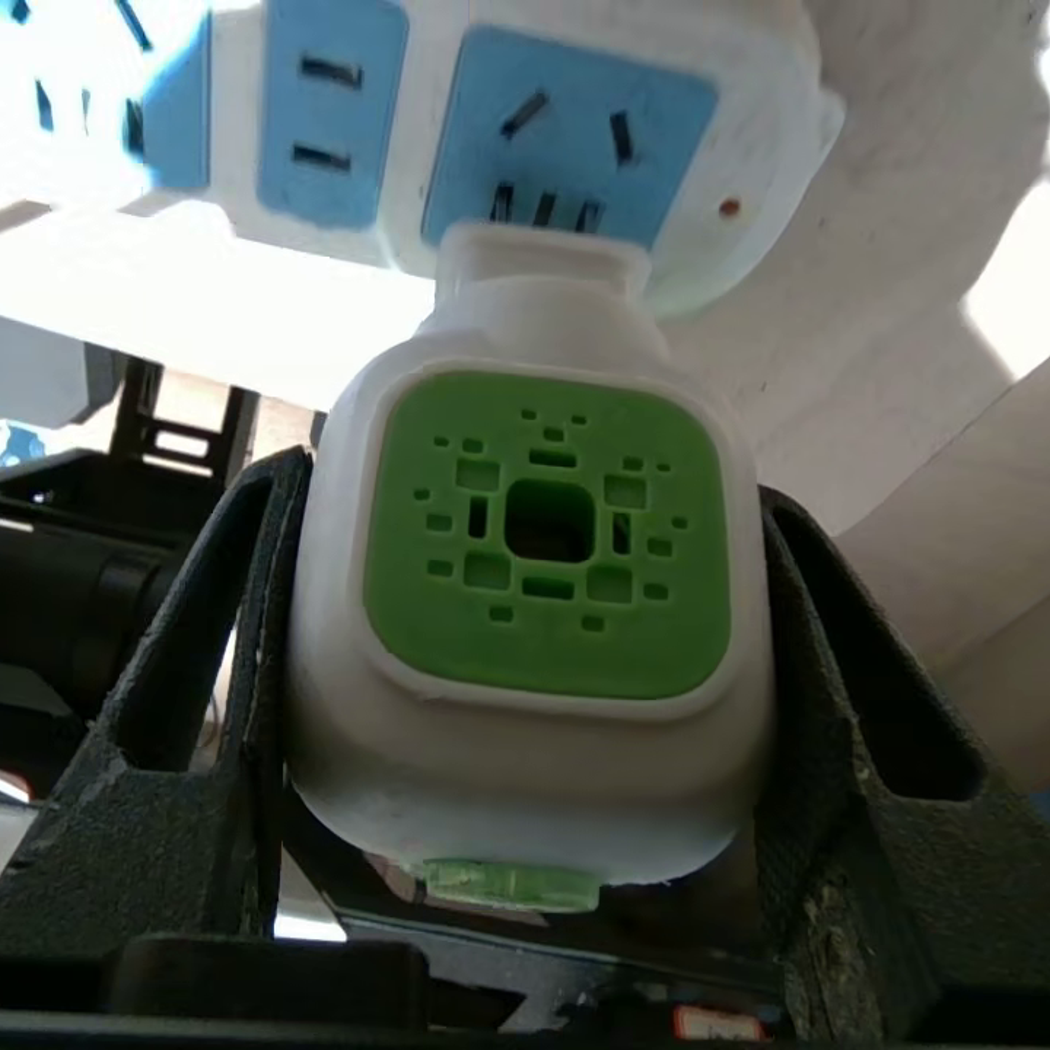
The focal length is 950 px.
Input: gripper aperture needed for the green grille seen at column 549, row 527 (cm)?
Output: 4.0 cm
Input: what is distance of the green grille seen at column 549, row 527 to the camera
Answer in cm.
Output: 10.8 cm
